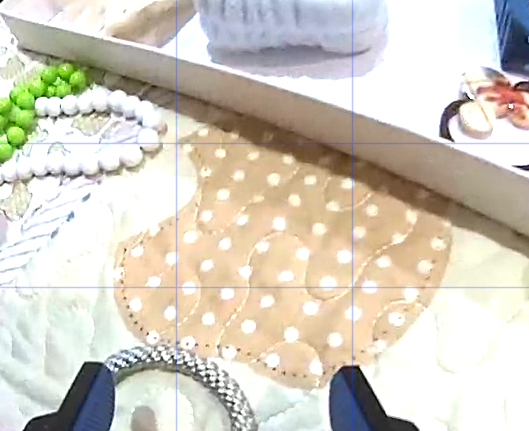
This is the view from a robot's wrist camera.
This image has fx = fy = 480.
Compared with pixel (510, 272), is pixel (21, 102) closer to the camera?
no
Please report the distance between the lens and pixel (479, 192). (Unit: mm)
approximately 146 mm
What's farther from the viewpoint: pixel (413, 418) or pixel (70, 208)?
pixel (70, 208)
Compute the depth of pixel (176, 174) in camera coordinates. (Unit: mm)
approximately 188 mm
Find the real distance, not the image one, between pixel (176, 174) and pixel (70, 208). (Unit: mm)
approximately 48 mm
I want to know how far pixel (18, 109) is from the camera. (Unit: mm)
approximately 217 mm
